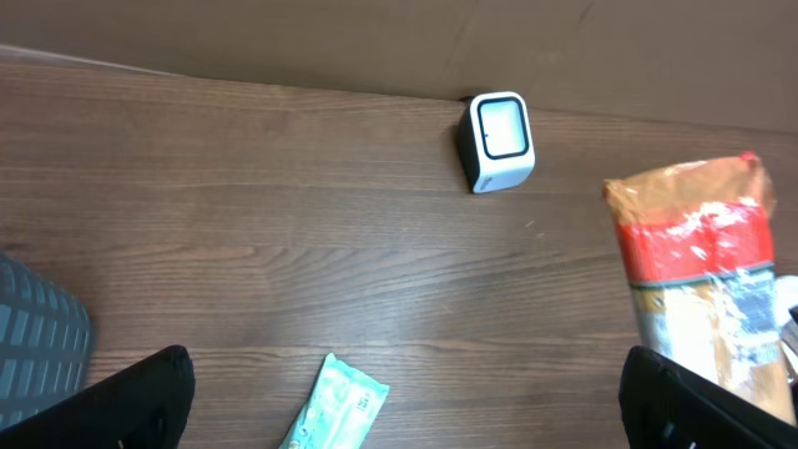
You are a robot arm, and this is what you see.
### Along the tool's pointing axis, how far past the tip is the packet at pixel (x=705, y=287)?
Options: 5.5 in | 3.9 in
5.5 in

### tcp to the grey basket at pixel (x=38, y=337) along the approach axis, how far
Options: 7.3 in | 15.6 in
7.3 in

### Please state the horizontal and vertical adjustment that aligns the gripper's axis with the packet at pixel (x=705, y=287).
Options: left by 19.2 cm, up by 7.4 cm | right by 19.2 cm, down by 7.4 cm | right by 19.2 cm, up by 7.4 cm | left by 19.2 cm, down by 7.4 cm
right by 19.2 cm, down by 7.4 cm

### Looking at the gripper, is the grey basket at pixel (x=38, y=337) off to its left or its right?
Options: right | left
left

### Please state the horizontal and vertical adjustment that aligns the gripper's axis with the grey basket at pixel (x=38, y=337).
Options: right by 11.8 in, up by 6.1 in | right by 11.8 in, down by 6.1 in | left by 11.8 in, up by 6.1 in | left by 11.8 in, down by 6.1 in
left by 11.8 in, down by 6.1 in

